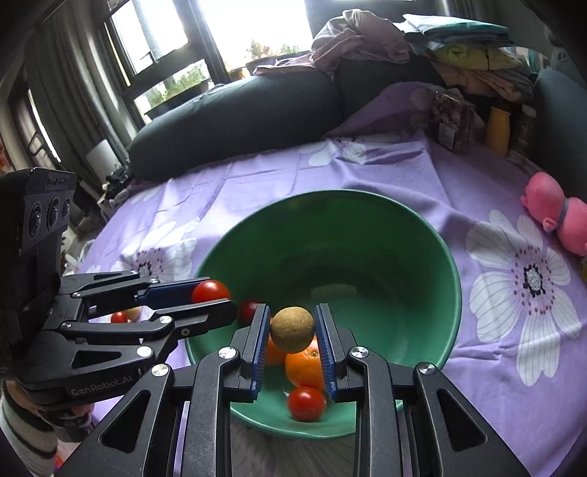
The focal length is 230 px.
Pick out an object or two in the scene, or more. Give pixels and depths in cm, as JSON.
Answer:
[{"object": "brown round fruit", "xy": [292, 329], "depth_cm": 11.0}]

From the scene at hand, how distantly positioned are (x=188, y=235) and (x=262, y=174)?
7.90 inches

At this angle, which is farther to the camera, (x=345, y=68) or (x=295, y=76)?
(x=295, y=76)

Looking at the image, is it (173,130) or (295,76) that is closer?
(295,76)

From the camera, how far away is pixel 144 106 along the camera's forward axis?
103.4cm

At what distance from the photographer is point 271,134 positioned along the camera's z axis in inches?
20.57

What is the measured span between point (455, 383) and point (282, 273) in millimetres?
208

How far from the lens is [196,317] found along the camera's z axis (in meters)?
0.12

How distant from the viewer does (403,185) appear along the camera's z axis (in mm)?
306

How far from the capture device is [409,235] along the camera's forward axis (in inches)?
6.67

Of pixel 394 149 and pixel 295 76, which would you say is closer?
pixel 394 149

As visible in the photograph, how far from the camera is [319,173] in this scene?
37.7 cm

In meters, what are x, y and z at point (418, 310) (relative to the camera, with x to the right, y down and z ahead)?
(0.102, 0.047, 0.159)

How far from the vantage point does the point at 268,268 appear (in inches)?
9.52

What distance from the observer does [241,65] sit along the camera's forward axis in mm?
944

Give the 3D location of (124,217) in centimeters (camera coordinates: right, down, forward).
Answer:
(-49.6, -10.2, 53.0)

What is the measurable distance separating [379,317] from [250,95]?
1.909 feet

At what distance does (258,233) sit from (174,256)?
15.4 centimetres
